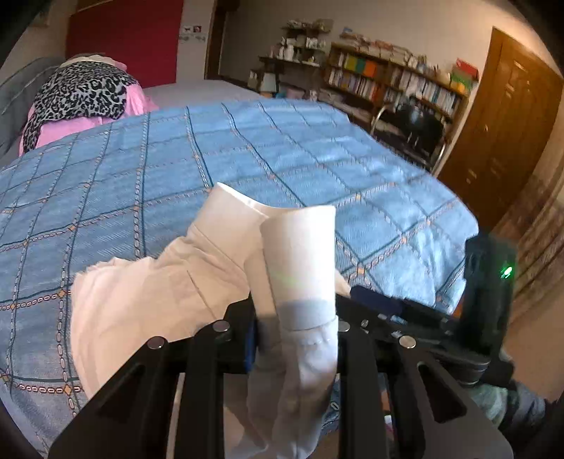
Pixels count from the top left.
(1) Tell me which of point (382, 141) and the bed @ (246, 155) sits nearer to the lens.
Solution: The bed @ (246, 155), I think.
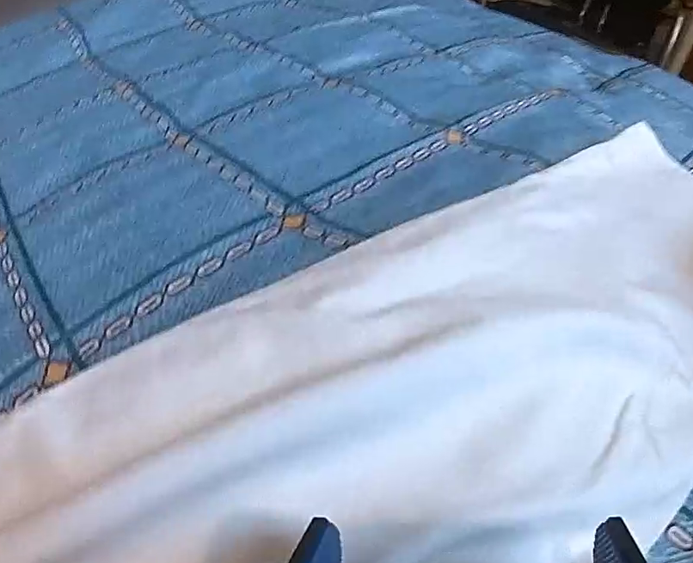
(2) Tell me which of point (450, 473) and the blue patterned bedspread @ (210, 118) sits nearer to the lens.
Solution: Point (450, 473), I think.
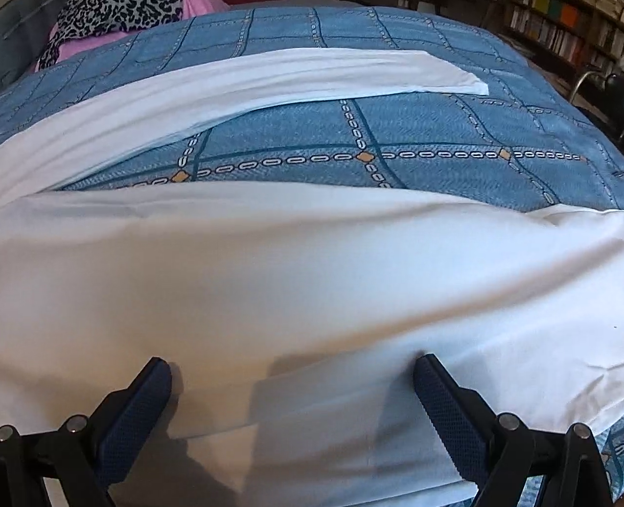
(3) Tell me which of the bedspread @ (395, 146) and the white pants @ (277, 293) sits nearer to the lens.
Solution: The white pants, I think.
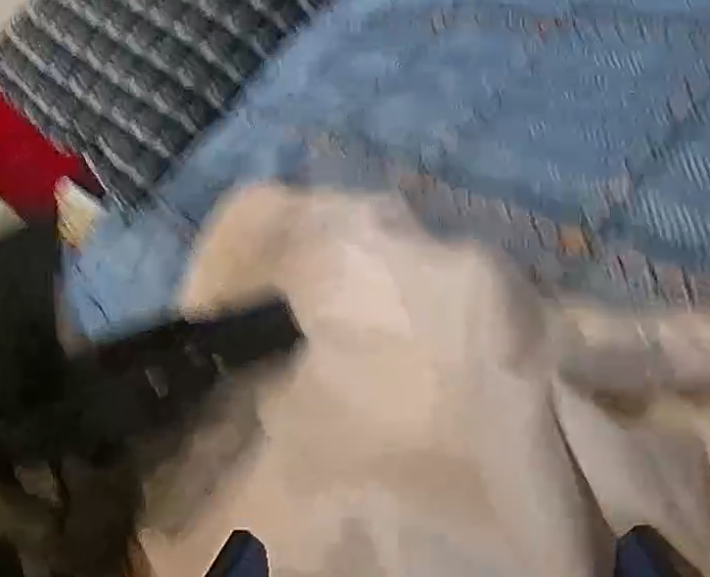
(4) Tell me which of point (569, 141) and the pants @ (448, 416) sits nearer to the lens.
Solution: The pants @ (448, 416), I think.
